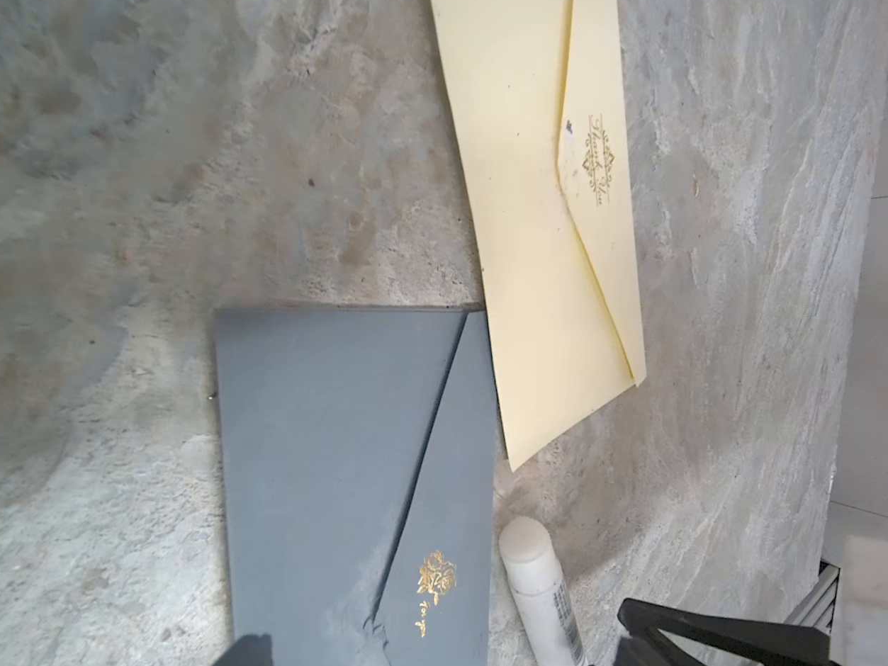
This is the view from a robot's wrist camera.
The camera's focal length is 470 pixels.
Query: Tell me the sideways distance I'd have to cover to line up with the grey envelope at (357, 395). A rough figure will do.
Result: Left 3 cm
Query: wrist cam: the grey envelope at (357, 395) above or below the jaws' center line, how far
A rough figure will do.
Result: Up 1 cm
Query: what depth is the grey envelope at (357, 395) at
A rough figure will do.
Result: ~17 cm
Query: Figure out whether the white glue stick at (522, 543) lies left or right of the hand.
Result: Right
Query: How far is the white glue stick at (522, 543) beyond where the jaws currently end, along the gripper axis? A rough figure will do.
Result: ~11 cm
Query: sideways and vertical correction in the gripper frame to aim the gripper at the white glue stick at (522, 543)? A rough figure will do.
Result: Right 4 cm; down 7 cm
